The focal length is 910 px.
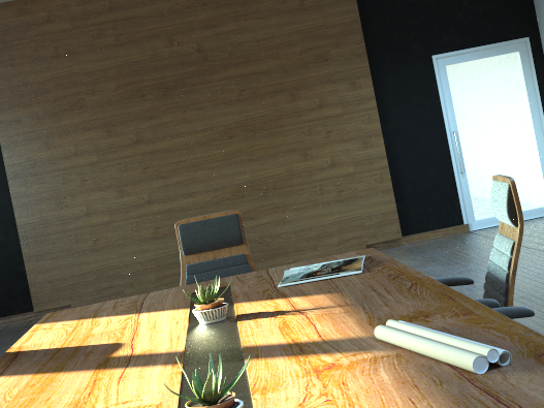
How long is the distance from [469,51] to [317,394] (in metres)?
9.25

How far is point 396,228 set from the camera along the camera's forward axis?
10.9m

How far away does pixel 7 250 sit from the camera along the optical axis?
1072cm

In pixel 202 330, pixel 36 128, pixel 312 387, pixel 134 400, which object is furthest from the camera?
pixel 36 128

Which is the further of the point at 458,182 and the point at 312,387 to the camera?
the point at 458,182

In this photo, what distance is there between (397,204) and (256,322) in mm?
7760

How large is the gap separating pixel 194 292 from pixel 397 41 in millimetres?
7048

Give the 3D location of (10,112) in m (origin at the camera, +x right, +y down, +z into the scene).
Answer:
(-3.05, -1.07, 10.56)

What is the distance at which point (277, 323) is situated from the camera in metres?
3.34

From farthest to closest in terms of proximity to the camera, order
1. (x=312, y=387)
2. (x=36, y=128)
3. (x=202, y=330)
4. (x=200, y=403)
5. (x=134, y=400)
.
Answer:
(x=36, y=128), (x=202, y=330), (x=134, y=400), (x=312, y=387), (x=200, y=403)

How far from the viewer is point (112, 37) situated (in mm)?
10599

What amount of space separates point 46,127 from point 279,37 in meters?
2.92

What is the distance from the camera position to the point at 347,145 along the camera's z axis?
35.6ft

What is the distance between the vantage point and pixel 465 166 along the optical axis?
1107cm

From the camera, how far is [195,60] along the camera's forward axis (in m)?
10.7

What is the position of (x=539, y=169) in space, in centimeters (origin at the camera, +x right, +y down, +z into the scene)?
(324, -42, 1116)

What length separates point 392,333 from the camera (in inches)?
105

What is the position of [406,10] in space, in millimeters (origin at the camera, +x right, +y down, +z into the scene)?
(1607, -2315, 10932)

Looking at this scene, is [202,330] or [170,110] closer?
[202,330]

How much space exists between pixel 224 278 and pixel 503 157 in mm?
6988

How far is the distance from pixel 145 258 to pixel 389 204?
9.74 feet

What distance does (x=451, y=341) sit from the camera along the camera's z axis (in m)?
2.40
